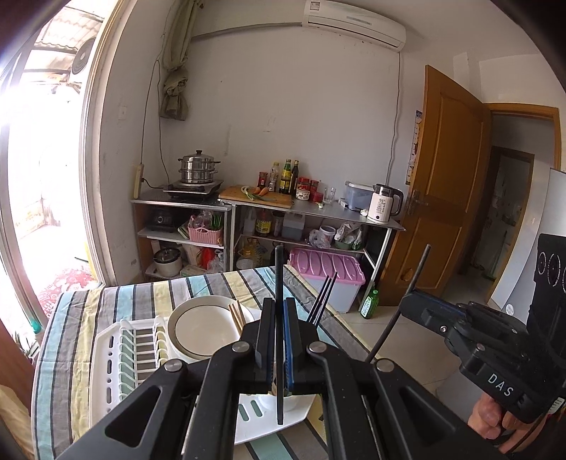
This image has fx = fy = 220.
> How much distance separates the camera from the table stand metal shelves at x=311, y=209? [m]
1.34 metres
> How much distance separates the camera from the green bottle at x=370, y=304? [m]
1.48 metres
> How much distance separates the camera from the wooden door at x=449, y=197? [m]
1.25 metres
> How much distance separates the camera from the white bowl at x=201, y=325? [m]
0.36 metres
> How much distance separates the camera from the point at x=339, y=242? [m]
1.66 metres
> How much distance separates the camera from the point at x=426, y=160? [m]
1.15 metres
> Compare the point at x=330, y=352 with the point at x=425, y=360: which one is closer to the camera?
The point at x=330, y=352
